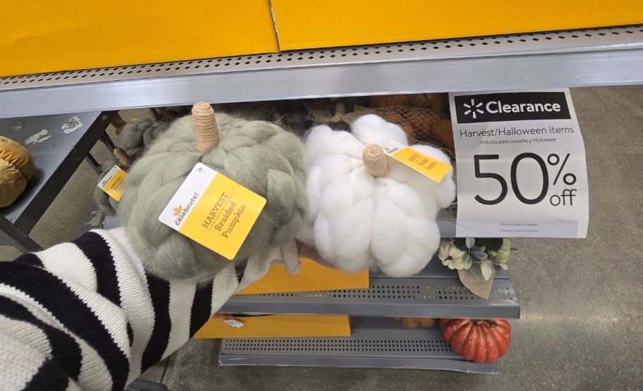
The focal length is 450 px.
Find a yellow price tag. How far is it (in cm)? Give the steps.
Pixel: (213, 210)
Endpoints: (173, 196), (253, 225)
Apparent span = sqrt((253 - 173)^2 + (225 - 196)^2) = 85 px
Real span: about 10.2 cm
Depth = focal length * real span / apparent span = 450 * 10.2 / 85 = 54.0 cm
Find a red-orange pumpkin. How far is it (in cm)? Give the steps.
Pixel: (478, 338)
Endpoints: (442, 332), (510, 343)
Apparent span = sqrt((510 - 442)^2 + (343 - 332)^2) = 69 px
Real span: about 16.7 cm
Depth = focal length * real span / apparent span = 450 * 16.7 / 69 = 108.9 cm
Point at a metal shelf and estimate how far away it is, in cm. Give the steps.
Pixel: (393, 299)
Endpoints: (222, 307), (514, 294)
Apparent span = sqrt((514 - 222)^2 + (307 - 294)^2) = 292 px
Real span: about 61.9 cm
Depth = focal length * real span / apparent span = 450 * 61.9 / 292 = 95.4 cm
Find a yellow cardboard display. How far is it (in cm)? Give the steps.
Pixel: (278, 327)
Endpoints: (194, 334), (350, 325)
Apparent span = sqrt((350 - 194)^2 + (334 - 325)^2) = 156 px
Real span: about 40.8 cm
Depth = focal length * real span / apparent span = 450 * 40.8 / 156 = 117.7 cm
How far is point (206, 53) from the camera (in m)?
0.66
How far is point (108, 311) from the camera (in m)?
0.53
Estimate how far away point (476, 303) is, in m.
0.91
